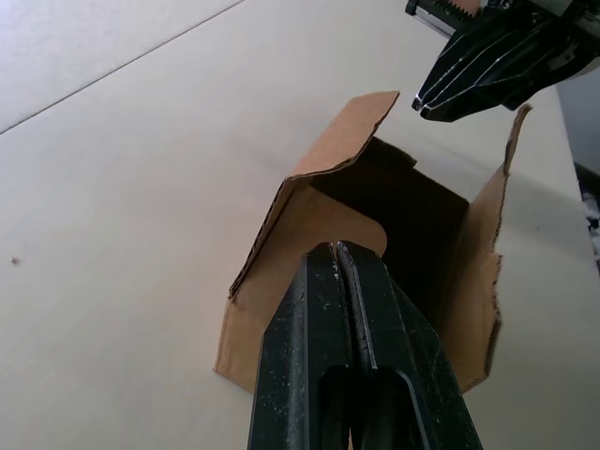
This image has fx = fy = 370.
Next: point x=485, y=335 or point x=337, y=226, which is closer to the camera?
point x=485, y=335
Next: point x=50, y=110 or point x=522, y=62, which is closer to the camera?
point x=522, y=62
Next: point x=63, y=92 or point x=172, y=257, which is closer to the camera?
point x=172, y=257
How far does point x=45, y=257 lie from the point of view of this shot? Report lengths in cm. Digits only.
15.9
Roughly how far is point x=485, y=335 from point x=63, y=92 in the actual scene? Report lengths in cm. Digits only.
24.9
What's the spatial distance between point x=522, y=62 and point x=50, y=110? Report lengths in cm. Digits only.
23.5
